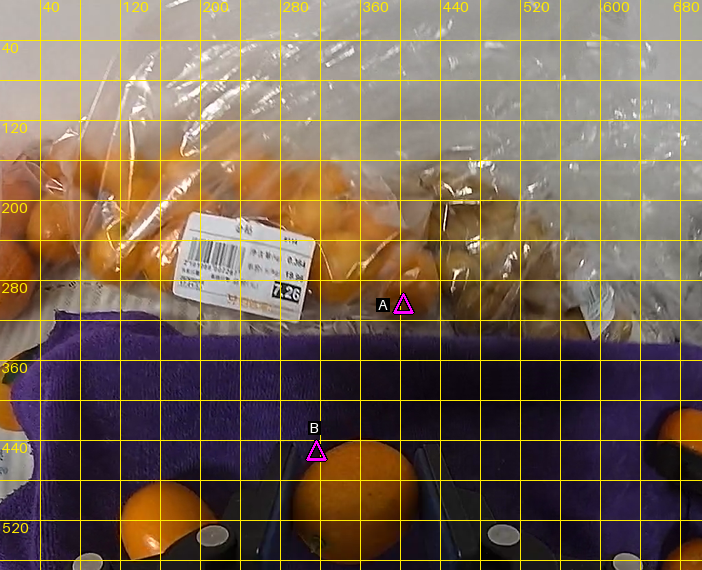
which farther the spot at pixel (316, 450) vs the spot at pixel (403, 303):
the spot at pixel (403, 303)
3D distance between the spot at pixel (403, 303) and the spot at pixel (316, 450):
0.077 m
